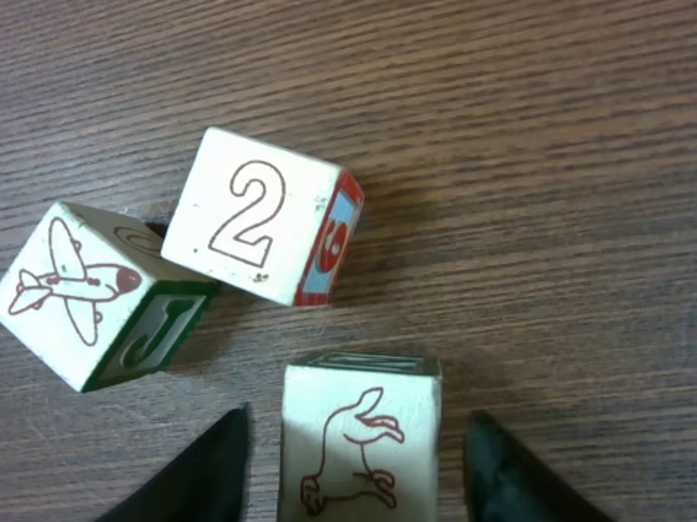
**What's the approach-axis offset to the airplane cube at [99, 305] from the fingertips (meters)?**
0.011 m

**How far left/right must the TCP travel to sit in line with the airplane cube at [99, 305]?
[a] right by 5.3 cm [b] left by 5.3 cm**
[b]

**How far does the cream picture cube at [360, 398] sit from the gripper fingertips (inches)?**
0.5 in

